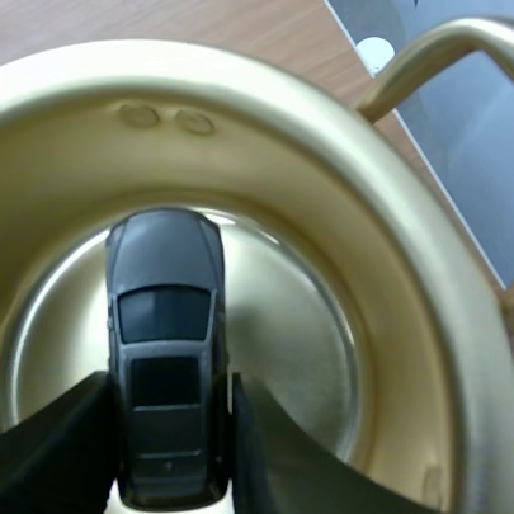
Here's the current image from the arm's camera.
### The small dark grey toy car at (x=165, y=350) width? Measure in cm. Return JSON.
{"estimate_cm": 2.5}

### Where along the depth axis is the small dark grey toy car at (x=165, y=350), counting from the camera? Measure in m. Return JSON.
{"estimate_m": 0.104}

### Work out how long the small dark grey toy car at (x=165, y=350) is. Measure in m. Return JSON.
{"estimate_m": 0.067}

